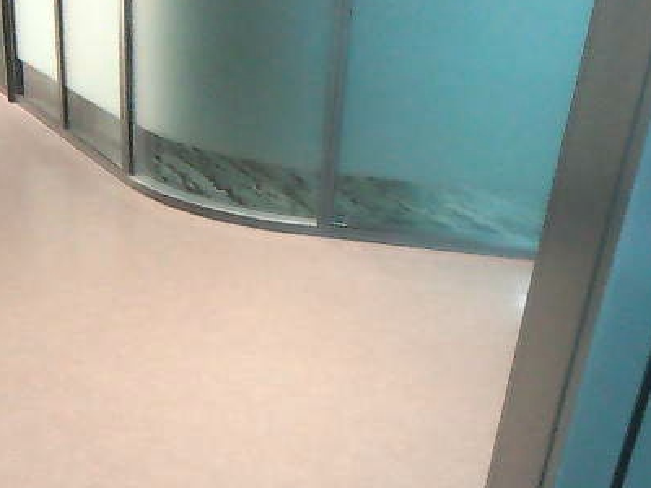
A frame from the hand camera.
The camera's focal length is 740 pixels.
- Tell me the distance from the viewpoint to the pale corridor floor at (165, 412). Answer in m. Format: JSON
- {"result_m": 1.48}
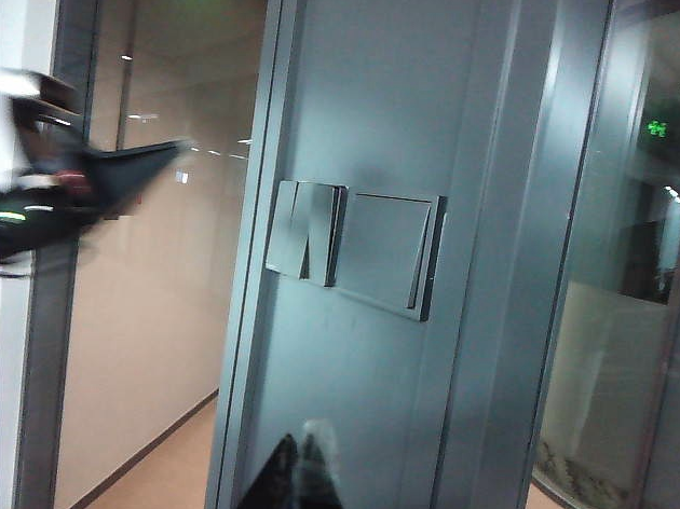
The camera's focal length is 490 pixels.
- Tell me the distance from the viewpoint to the spot at (358, 390). Answer in m. Format: JSON
- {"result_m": 0.39}
